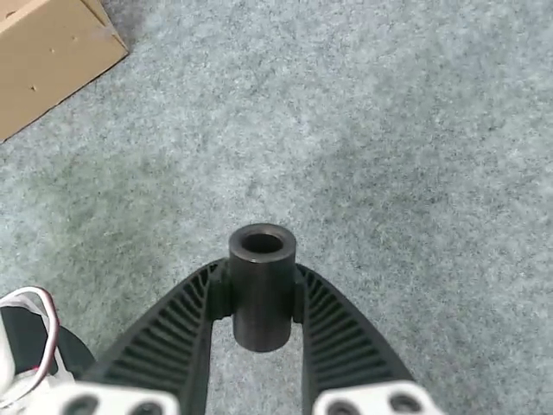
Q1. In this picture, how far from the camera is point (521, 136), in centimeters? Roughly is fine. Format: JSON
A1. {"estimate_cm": 23}

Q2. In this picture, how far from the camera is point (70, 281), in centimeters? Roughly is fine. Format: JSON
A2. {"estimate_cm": 26}

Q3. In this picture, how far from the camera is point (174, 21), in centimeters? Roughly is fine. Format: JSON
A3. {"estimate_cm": 30}

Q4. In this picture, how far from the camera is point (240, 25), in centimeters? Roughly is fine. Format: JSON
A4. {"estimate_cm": 28}

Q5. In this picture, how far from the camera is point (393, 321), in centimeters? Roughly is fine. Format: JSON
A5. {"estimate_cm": 22}

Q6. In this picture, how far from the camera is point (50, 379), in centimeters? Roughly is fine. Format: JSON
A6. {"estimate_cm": 18}

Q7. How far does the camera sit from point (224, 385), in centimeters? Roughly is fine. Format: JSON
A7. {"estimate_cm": 22}

